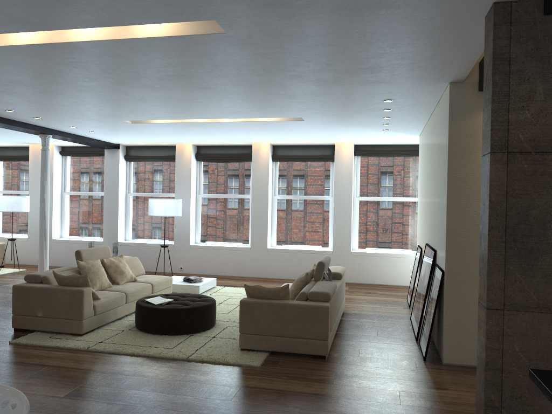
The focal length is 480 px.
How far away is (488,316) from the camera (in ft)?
10.1

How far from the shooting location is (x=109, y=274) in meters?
7.25

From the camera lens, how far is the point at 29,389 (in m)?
4.19

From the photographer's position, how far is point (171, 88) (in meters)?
5.59

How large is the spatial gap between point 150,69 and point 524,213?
365 centimetres

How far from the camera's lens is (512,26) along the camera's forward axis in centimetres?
305

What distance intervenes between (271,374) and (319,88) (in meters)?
3.14

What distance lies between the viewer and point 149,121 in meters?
8.15

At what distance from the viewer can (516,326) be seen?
3.05 metres

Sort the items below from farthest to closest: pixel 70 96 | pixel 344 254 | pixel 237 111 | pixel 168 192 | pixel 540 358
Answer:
pixel 168 192 → pixel 344 254 → pixel 237 111 → pixel 70 96 → pixel 540 358

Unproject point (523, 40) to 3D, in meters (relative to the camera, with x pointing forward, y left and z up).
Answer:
(3.03, -1.57, 1.06)

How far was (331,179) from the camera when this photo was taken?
1069 centimetres

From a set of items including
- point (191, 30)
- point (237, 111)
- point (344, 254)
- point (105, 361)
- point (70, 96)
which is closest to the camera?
point (191, 30)

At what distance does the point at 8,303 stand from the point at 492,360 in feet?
23.6

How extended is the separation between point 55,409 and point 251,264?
23.1 ft

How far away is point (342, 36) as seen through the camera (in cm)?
375

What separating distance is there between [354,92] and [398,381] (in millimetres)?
3202

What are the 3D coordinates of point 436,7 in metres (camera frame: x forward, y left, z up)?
(3.18, -1.07, 1.32)

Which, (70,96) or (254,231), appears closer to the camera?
(70,96)

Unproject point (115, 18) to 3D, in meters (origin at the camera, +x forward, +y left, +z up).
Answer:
(3.48, 1.17, 1.37)

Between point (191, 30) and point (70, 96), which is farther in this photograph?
point (70, 96)

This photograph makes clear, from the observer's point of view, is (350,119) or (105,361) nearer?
(105,361)

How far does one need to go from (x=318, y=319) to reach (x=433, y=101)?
10.1 feet
